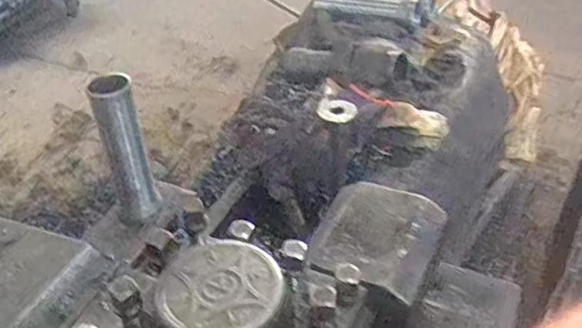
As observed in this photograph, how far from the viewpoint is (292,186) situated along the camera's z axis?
2.730ft

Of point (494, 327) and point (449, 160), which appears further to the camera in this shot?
point (449, 160)

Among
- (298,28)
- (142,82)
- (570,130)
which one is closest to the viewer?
(298,28)

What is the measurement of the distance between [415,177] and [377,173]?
2.26 inches

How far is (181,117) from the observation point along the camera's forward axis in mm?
2338

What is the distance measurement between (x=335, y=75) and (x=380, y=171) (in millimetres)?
175

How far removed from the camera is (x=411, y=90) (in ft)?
2.995

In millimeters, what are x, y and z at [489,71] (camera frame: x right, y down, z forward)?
(346, -161, 1054)

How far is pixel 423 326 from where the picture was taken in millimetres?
619

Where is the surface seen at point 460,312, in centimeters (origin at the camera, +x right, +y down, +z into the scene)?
(17.8, 15.5, 63.3)

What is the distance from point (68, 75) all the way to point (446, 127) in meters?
2.152

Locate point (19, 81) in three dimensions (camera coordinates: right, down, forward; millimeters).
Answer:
(-1178, -359, 2621)

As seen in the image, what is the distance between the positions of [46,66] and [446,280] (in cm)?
244.7

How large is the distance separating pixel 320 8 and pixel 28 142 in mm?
1742

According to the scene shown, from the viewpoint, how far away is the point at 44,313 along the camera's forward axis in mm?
589

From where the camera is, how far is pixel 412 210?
23.66 inches

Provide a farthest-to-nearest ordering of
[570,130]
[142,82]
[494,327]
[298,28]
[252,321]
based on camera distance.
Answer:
[142,82] → [570,130] → [298,28] → [494,327] → [252,321]

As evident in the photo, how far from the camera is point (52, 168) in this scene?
2147mm

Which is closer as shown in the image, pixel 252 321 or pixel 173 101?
pixel 252 321

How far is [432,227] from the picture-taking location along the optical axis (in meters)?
0.602

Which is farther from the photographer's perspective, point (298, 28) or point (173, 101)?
point (173, 101)

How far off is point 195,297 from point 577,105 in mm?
2281

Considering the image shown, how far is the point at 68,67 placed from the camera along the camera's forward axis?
266.2 centimetres
